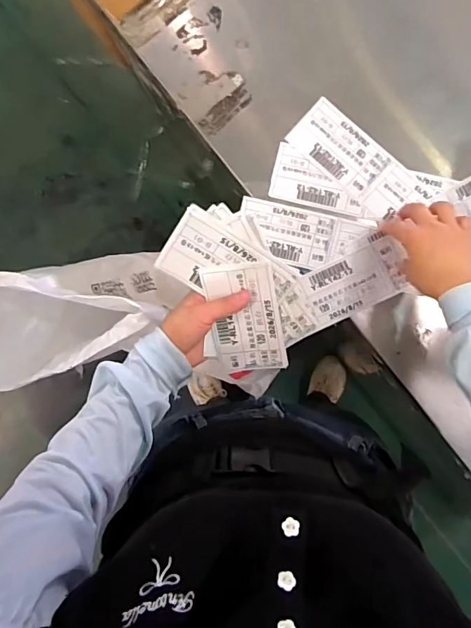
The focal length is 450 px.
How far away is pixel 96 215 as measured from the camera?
1.50m

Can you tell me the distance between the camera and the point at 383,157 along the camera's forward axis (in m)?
0.60

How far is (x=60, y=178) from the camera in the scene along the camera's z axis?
5.031 ft

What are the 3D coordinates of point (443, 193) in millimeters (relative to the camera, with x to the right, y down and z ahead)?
(272, -157, 588)

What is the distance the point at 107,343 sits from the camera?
0.68m

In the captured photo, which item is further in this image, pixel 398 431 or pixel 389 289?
pixel 398 431

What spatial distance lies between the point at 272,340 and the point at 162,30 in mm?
469

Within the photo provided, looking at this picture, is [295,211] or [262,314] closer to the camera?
[262,314]

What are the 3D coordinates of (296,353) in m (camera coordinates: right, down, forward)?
(0.182, 0.119, 1.359)

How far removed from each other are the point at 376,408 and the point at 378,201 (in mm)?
872

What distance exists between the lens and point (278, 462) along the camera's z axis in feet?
1.39

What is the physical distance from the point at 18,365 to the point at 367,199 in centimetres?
75.3

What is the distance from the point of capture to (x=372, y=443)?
51.2 cm

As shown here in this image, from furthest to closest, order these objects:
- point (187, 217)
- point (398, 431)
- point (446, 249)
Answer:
point (398, 431) → point (446, 249) → point (187, 217)

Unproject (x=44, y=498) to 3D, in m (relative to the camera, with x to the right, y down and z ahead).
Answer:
(-0.161, 0.156, 0.387)

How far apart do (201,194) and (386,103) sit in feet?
2.86

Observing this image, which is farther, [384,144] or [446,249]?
[384,144]

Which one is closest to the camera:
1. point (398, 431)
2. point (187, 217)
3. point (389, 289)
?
point (187, 217)

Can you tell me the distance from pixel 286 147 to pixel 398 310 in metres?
0.27

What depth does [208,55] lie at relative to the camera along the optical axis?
62.7 centimetres

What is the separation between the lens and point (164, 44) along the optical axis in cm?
63.5

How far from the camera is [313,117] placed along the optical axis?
0.61 metres

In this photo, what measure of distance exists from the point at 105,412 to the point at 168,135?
1.20 metres
